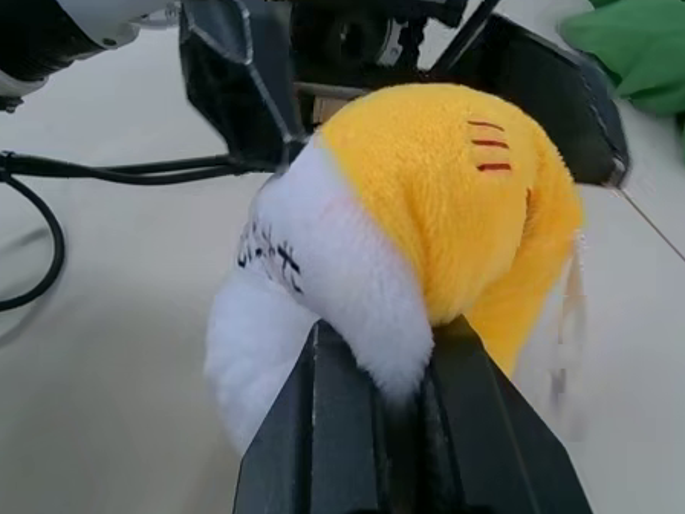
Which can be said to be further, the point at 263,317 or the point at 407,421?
the point at 263,317

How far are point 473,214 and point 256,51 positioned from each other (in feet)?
0.19

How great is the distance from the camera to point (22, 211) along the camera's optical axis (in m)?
0.34

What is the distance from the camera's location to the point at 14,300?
297mm

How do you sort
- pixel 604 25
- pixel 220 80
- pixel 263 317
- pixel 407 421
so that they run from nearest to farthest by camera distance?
pixel 407 421, pixel 263 317, pixel 220 80, pixel 604 25

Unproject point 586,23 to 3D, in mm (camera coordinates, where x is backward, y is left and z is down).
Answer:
(-494, -202, -193)

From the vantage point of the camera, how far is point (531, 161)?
3.65 inches

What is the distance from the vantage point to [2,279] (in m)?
0.31

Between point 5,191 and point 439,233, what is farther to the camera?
point 5,191

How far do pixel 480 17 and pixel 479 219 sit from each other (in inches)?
4.10

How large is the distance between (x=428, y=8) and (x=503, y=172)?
0.09 m

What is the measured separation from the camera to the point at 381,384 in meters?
0.07

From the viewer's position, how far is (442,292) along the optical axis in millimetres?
77

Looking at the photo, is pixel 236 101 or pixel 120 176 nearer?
pixel 236 101

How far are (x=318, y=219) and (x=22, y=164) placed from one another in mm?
323

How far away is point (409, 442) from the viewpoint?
73 mm

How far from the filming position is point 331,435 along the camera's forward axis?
2.48 inches

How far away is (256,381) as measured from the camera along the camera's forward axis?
9.6 centimetres

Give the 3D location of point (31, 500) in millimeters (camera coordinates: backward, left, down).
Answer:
(-238, 124, 97)

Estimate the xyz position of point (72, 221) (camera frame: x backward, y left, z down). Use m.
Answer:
(-0.345, 0.154, -0.021)

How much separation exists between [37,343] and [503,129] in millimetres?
271

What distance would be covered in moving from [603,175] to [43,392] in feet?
0.84

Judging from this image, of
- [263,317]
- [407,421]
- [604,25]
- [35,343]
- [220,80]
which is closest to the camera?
[407,421]
